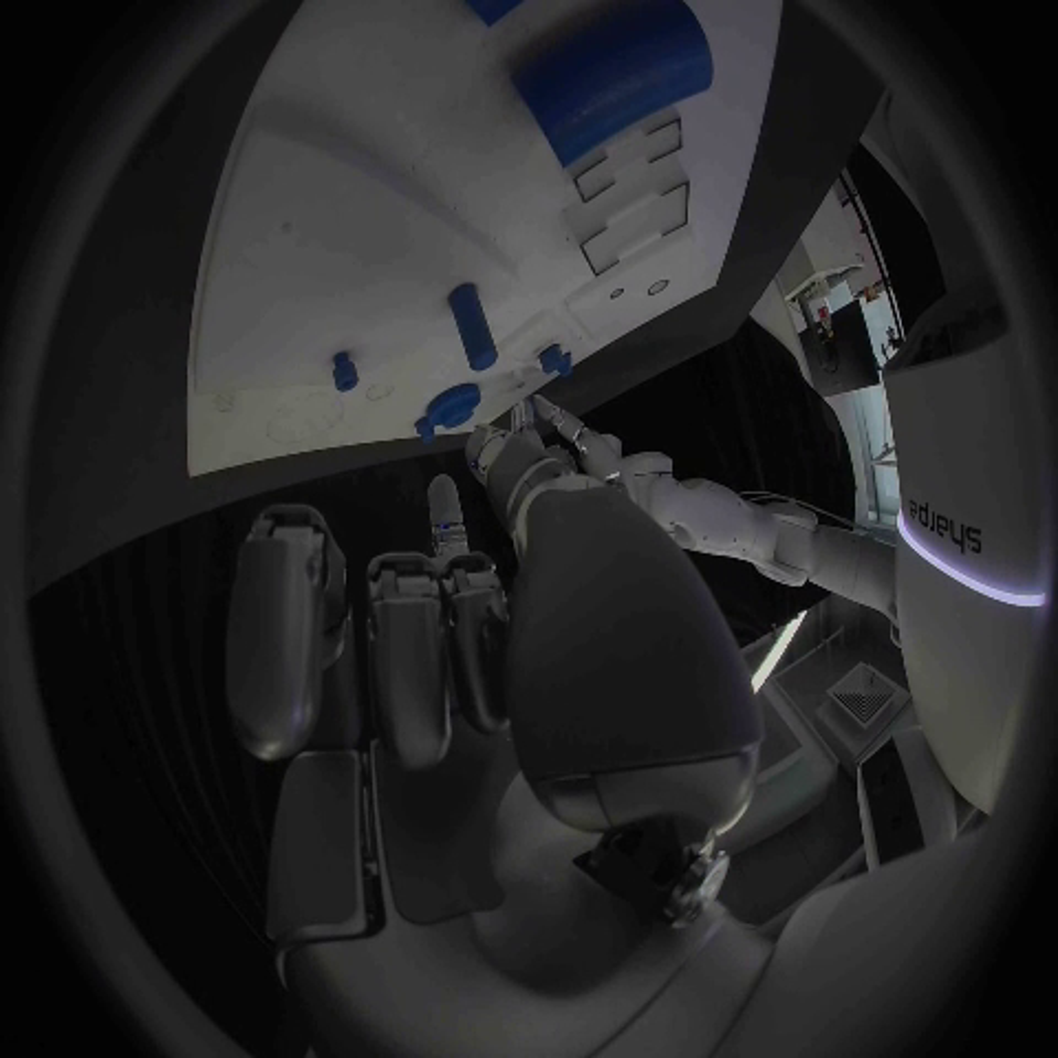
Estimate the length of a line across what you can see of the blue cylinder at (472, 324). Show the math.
Actual size: about 4.0 cm
Edge pixels: (460, 288), (486, 367)
Size in pixels = sqrt((486 - 460)^2 + (367 - 288)^2) = 83 px
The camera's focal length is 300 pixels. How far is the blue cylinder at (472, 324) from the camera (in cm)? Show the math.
Distance from the camera = focal length * actual size / size in pixels = 300 * 4.0 / 83 = 14.5 cm
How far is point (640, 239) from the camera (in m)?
0.139
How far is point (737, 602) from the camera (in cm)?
113.0
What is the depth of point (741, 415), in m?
1.047
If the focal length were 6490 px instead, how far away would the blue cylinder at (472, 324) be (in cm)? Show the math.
Distance from the camera = focal length * actual size / size in pixels = 6490 * 4.0 / 83 = 312.8 cm
